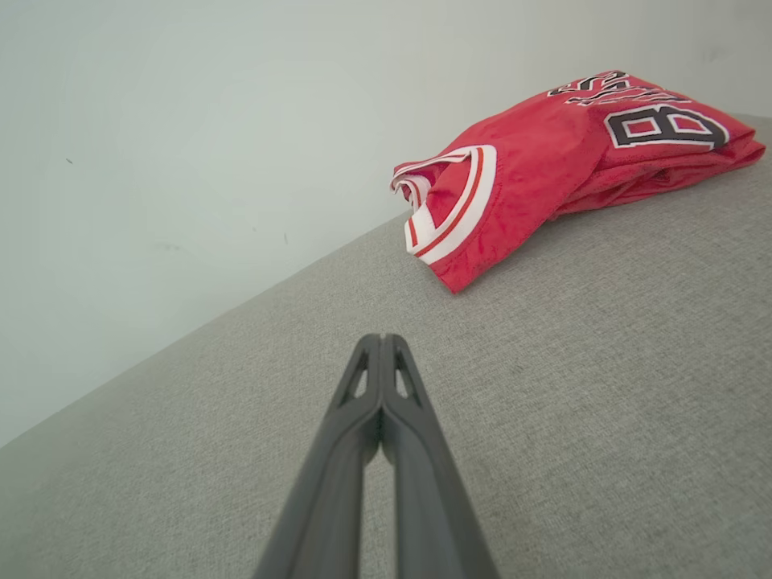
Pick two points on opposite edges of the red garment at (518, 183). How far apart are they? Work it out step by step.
Physical span ~ 19.5 cm
Edge pixels: (405, 233), (701, 104)
Span in the image = sqrt((701 - 405)**2 + (233 - 104)**2) = 323 px
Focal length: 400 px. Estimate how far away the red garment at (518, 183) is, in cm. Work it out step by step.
Distance from the camera = focal length * physical span / span in the image = 400 * 19.5 / 323 = 24.1 cm
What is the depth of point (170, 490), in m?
0.272
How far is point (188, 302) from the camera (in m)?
0.648
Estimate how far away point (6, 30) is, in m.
0.430
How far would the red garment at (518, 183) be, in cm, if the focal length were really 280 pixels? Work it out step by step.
Distance from the camera = focal length * physical span / span in the image = 280 * 19.5 / 323 = 16.9 cm
